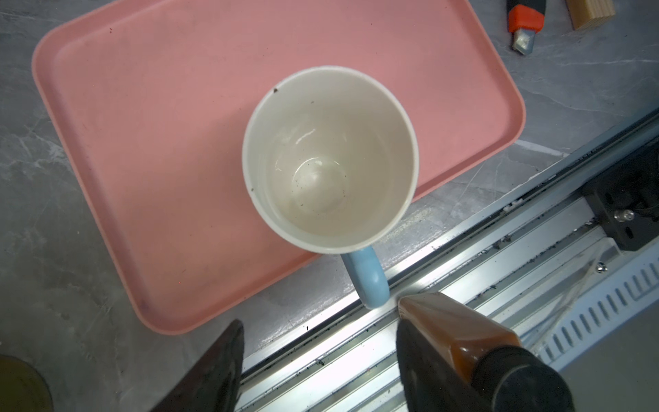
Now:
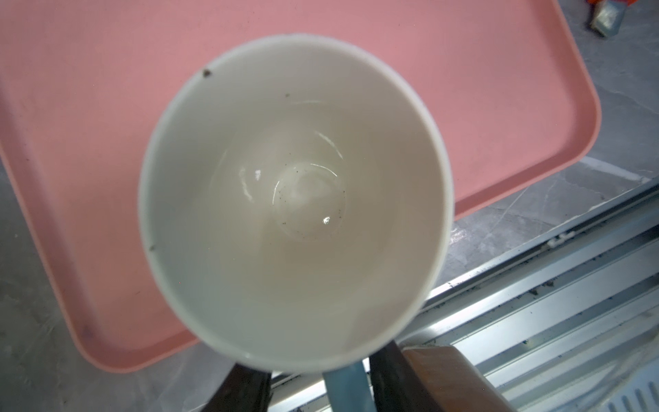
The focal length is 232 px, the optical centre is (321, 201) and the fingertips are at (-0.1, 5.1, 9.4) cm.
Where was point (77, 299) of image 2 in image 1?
[134, 279]
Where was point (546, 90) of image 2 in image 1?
[486, 94]
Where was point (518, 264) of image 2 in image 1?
[483, 228]
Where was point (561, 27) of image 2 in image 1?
[490, 49]
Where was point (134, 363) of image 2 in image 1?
[185, 327]
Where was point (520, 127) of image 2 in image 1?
[471, 121]
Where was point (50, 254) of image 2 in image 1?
[112, 242]
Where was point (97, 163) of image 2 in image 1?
[148, 170]
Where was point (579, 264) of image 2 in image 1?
[528, 222]
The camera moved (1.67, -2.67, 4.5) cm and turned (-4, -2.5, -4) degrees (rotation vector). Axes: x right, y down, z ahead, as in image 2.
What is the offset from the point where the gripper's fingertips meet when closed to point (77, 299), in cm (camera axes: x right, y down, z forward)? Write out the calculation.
Same point in image 1: (134, 279)
Lens distortion: small
With the camera's turn undone = (134, 279) rotated by (4, 2.5, 4) degrees = (149, 247)
Disparity in x = 149 − 77 = 72 px
Pixels from centre = 149 − 321 = -172 px
Depth = (focal length × move right − pixels from centre × move ahead) / disparity = (232 × 1.67 − (-172) × 4.5) / 72 = (387.44 − (-774)) / 72 = 1161.44 / 72 = 16.1 cm
Right of the camera ≈ -17.0 cm
Down from the camera ≈ 6.4 cm
From the fingertips = (right, down, depth) − fingertips = (-17.0, 6.4, 16.1) − (-0.1, 5.1, 9.4) = (-16.9, 1.3, 6.7) cm
Is that point where the fingertips would close? no
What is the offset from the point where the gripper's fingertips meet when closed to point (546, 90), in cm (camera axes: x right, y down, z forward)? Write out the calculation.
Same point in image 1: (486, 94)
Lens distortion: small
With the camera's turn undone = (486, 94) rotated by (4, 2.5, 4) degrees = (516, 83)
Disparity in x = 516 − 546 = -30 px
Pixels from centre = 516 − 321 = 195 px
Depth = (focal length × move right − pixels from centre × move ahead) / disparity = (232 × 1.67 − 195 × 4.5) / (-30) = (387.44 − 877.5) / (-30) = -490.06 / (-30) = 16.3 cm
Right of the camera ≈ 15.9 cm
Down from the camera ≈ -7.4 cm
From the fingertips = (right, down, depth) − fingertips = (15.9, -7.4, 16.3) − (-0.1, 5.1, 9.4) = (16.0, -12.5, 6.9) cm
Is that point where the fingertips would close? no
